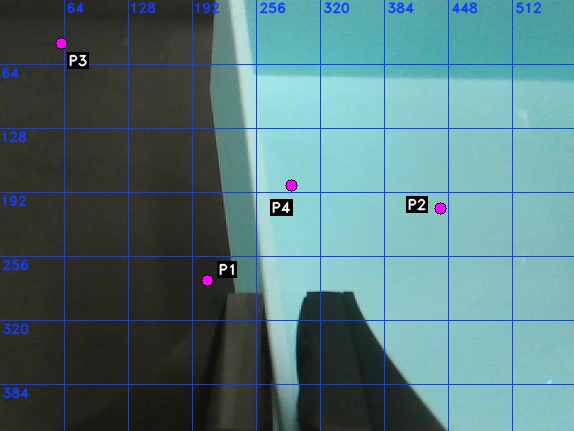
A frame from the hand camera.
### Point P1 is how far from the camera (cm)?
roughly 52.4 centimeters

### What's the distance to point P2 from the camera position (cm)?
roughly 23.0 centimeters

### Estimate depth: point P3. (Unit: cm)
roughly 67.0 centimeters

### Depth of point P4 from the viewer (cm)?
roughly 23.0 centimeters

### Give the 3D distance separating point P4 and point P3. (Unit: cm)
roughly 59.2 centimeters

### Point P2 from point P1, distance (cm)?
roughly 35.0 centimeters

